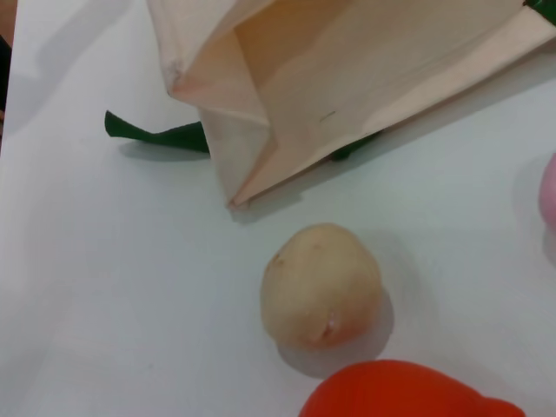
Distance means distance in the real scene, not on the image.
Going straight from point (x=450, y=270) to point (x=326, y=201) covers 84 mm.
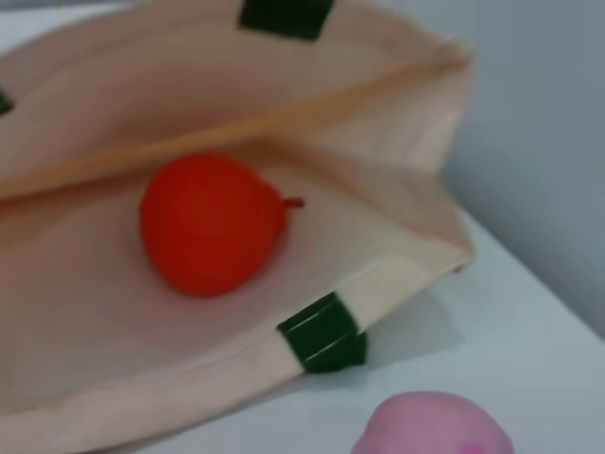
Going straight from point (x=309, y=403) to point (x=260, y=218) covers 111 mm.
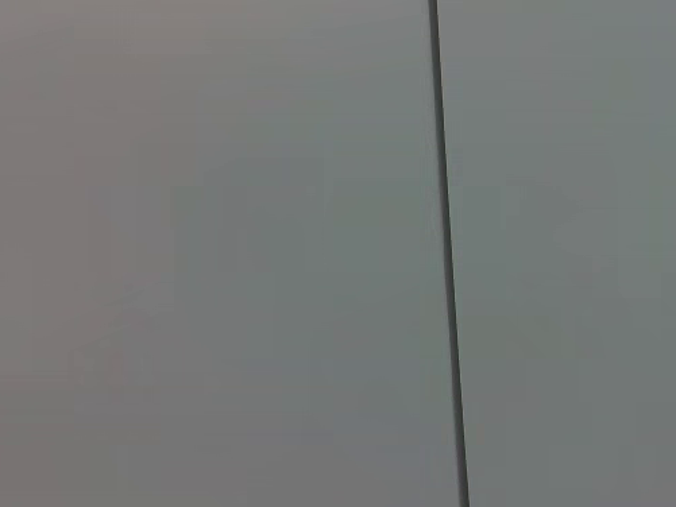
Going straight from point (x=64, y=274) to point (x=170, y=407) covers 114 mm.
